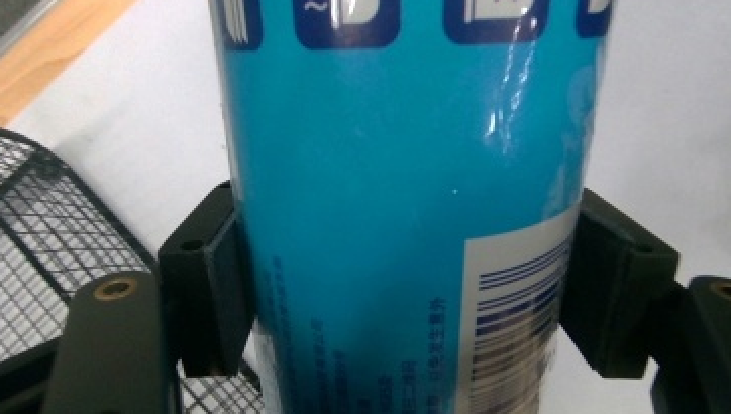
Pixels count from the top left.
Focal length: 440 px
1. Tell me how far it is between the blue cylinder @ 406,207 and point 132,23. Measure in cm. Answer "can't see it" if you can't see it.
About 34.2 cm.
2. I'd like to know the distance between point 604,301 and point 156,402. Measure in cm.
I'd say 7.6 cm.
3. Not the pixel distance, the real one: how far is point 95,19 from point 416,358 in cm?
Looks like 36.6 cm.
